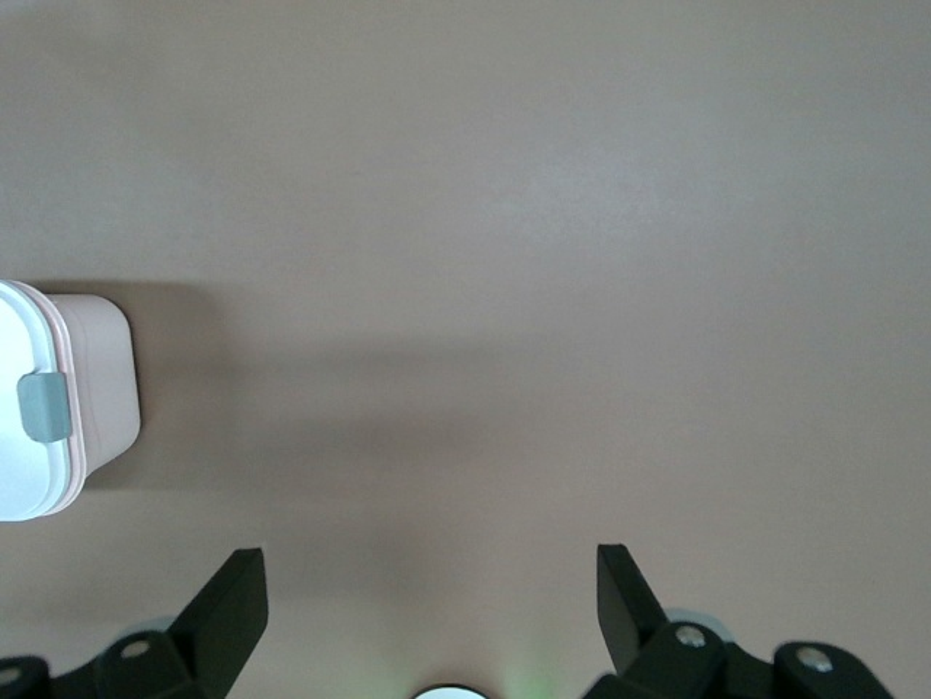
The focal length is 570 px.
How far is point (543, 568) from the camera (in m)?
0.684
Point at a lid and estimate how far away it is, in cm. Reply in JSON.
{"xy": [34, 392], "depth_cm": 52.4}
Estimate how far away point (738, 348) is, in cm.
62.5
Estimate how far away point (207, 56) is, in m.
0.615
